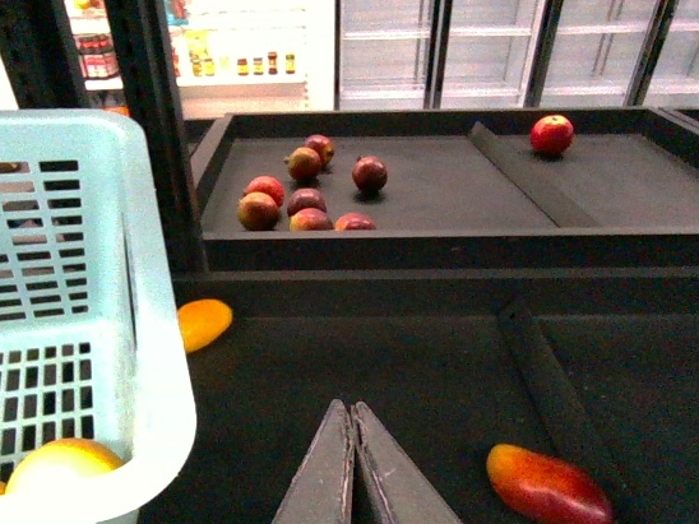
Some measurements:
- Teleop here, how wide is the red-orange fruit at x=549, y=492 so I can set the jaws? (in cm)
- 6.6 centimetres
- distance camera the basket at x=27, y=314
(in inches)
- 16.6 inches from the camera.
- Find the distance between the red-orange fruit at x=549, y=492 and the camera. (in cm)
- It's roughly 48.3 centimetres from the lens.
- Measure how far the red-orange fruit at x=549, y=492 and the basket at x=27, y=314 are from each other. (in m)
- Just about 0.500 metres.
